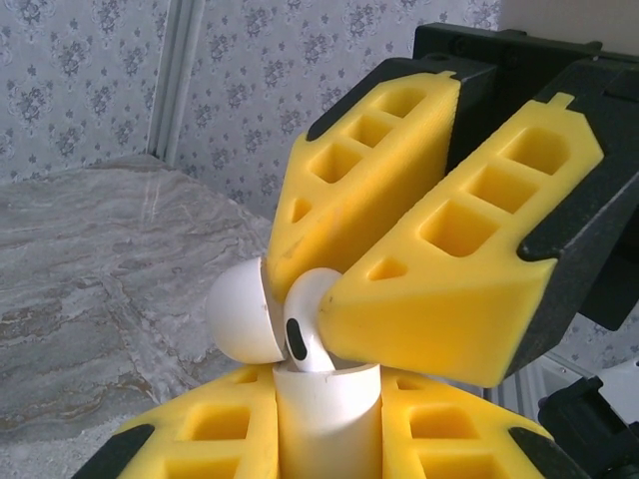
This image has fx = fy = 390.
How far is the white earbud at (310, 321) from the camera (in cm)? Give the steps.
Real size ~ 1.9 cm
Endpoints: (308, 371), (313, 270)
Apparent size = sqrt((313 - 308)**2 + (371 - 270)**2) = 101 px
Depth = focal length * real size / apparent size = 390 * 1.9 / 101 = 7.3 cm
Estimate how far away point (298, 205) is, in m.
0.088
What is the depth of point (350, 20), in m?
0.615
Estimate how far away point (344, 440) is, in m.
0.069
